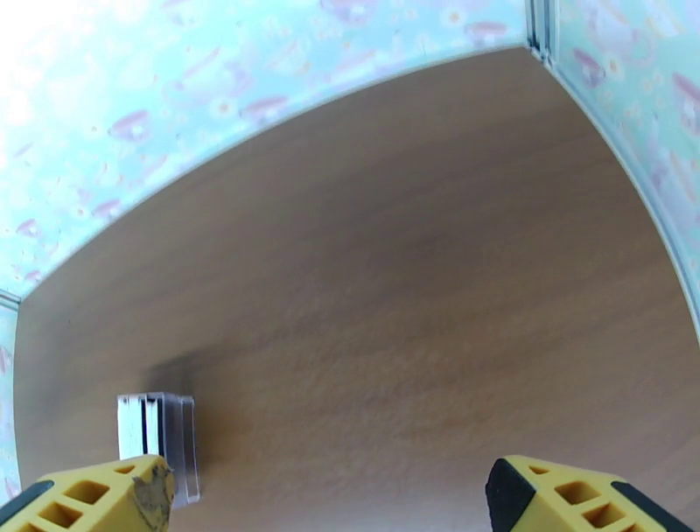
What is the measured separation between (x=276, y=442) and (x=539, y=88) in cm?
46.5

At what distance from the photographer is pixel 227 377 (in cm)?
33.4

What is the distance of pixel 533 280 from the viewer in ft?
0.903

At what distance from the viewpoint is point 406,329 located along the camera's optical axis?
0.968 ft

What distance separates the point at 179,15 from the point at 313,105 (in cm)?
21.8

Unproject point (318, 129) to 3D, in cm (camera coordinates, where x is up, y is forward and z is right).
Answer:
(18.5, 40.3, -3.1)

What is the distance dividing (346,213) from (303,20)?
241 millimetres

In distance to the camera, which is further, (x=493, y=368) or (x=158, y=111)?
(x=158, y=111)

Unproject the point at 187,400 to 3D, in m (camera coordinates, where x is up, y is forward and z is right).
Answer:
(-0.112, 0.331, -0.157)

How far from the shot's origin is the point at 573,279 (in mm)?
264

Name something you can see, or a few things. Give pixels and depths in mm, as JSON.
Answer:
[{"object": "stand", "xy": [163, 437], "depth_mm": 276}]

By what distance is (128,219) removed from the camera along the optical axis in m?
0.475

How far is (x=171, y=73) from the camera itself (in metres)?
0.348

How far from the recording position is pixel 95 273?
467 mm

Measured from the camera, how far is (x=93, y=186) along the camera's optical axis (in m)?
0.460

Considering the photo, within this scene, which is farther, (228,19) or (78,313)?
(78,313)

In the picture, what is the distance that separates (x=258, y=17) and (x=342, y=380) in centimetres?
39.0

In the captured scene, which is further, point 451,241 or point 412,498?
point 451,241
